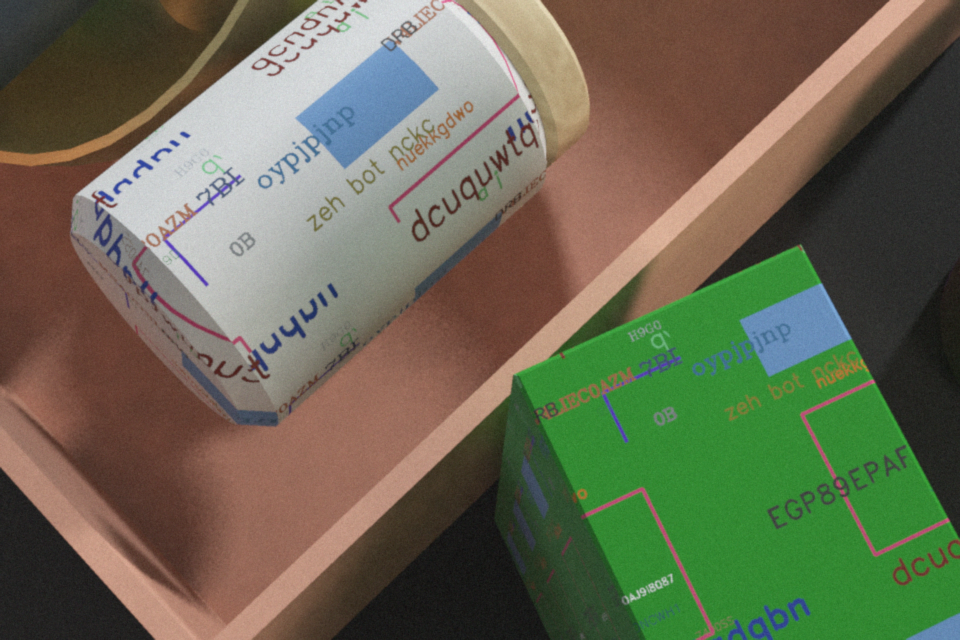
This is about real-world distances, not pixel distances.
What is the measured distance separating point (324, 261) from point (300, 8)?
8.7cm

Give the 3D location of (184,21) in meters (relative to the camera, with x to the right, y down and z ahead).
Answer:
(-0.089, -0.090, 0.479)

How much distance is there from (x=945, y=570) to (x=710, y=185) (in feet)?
0.412

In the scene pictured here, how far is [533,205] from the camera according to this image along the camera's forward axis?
491 mm

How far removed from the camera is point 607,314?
37.8 cm

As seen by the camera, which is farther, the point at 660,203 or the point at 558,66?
the point at 660,203

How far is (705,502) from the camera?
27.3 cm

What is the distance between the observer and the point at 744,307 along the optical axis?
28.2 centimetres

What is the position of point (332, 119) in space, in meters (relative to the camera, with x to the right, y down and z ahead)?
(-0.032, -0.044, 0.346)

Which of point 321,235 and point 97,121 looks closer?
point 321,235

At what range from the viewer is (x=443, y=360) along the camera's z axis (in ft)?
1.568

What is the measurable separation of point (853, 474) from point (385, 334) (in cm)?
22.6

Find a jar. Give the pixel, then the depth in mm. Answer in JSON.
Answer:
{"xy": [327, 189], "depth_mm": 343}

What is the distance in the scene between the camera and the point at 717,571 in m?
0.271

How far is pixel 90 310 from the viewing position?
481 millimetres

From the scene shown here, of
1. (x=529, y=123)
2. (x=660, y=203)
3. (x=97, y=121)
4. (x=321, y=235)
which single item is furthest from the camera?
(x=660, y=203)

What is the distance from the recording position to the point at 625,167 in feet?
1.621

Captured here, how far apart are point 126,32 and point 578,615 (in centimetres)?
24.3
